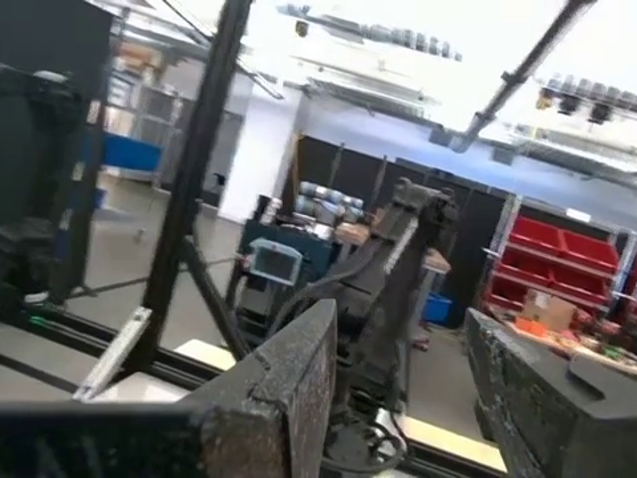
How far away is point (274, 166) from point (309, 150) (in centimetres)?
50.5

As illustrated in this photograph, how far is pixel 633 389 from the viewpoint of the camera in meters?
0.06

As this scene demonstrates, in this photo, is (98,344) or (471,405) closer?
(98,344)

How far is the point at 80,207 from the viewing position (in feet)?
8.72

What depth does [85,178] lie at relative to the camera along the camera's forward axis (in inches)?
104.27

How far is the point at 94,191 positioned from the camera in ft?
9.08

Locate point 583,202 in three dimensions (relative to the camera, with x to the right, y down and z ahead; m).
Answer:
(2.763, -0.381, 4.251)

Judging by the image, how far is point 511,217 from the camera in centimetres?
396.7

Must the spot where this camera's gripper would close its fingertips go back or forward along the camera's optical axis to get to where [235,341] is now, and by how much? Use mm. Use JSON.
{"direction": "forward", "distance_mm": 557}

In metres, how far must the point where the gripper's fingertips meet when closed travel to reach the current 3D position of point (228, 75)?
0.61

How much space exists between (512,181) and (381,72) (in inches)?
71.39

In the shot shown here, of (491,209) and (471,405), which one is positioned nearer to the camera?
(471,405)

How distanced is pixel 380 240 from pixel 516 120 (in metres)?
4.40

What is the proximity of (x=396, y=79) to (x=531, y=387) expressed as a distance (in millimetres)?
4798

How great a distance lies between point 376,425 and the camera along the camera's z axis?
634 millimetres

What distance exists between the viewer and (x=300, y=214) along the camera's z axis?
2.78 m

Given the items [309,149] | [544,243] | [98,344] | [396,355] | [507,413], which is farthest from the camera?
[309,149]

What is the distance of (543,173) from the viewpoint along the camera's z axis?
4.39m

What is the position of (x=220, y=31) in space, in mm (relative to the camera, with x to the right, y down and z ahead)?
(-138, -297, 627)

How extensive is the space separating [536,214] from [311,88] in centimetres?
278.6

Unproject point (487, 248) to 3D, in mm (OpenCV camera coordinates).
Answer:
(1639, 96, 4032)

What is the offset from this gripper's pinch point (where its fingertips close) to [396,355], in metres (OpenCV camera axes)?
(0.093, 0.149, 0.506)

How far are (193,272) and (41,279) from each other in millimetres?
312

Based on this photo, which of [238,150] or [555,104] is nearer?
[555,104]

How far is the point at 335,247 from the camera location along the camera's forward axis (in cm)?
273.2

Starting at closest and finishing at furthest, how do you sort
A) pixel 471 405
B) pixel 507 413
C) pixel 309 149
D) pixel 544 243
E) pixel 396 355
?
pixel 507 413
pixel 396 355
pixel 471 405
pixel 544 243
pixel 309 149

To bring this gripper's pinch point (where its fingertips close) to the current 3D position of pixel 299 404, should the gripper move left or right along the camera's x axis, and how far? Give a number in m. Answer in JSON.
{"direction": "left", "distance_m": 0.023}
